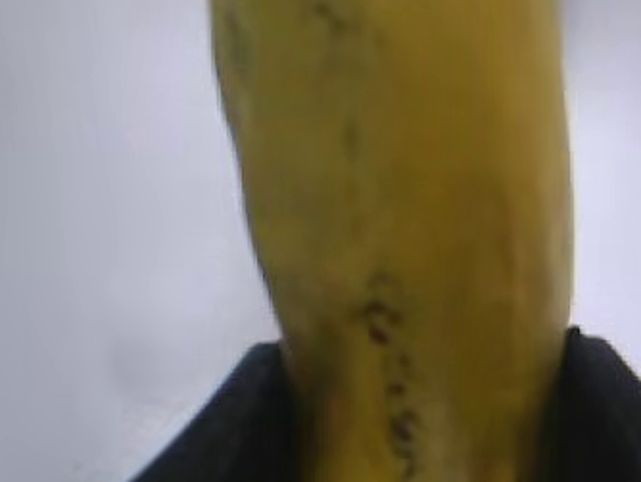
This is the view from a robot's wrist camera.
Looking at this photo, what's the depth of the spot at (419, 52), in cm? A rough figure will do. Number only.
8
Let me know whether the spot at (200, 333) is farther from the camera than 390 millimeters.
no
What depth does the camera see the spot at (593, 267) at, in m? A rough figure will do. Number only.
0.20
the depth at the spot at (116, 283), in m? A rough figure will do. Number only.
0.23
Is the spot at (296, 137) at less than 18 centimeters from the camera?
yes
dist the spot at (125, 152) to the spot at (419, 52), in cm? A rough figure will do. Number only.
14
